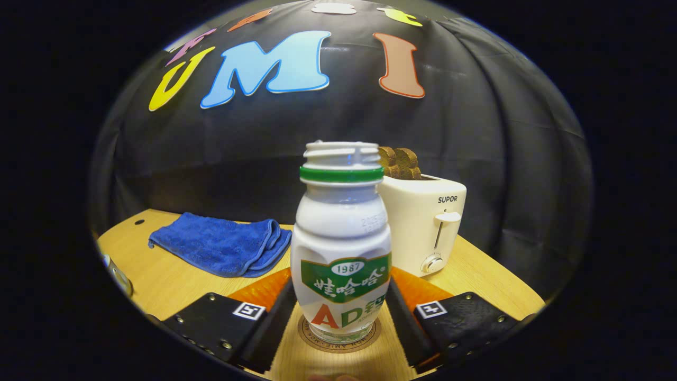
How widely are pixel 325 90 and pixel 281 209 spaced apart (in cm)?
34.0

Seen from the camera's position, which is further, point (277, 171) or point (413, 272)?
point (277, 171)

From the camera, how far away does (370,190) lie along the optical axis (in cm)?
7.7

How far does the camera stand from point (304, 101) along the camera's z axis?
32.6cm

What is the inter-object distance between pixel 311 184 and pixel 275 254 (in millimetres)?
253

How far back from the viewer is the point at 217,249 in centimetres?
23.1

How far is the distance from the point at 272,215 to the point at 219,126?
0.969 feet

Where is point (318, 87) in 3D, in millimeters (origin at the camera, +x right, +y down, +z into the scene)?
(-47, -284, 318)

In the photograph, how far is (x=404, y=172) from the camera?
25.2 centimetres

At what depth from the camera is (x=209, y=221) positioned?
33.2 centimetres

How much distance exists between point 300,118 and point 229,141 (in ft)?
0.604

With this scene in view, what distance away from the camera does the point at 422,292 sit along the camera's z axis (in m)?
0.085

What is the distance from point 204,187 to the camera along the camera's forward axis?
1.156ft

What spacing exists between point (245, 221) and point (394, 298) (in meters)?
0.418

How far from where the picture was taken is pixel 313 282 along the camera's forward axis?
0.258ft

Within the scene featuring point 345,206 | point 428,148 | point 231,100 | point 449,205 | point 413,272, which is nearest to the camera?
point 345,206

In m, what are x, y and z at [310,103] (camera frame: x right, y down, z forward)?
(-0.064, -0.232, 0.330)

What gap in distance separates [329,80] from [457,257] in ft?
1.716

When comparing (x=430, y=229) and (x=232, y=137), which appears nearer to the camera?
(x=430, y=229)

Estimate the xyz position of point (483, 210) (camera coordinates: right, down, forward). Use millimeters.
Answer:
(459, 59, 389)

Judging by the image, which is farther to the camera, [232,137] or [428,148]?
[428,148]

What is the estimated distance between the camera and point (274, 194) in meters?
0.382

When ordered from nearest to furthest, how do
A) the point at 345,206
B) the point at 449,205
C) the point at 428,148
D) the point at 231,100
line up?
the point at 345,206
the point at 449,205
the point at 231,100
the point at 428,148
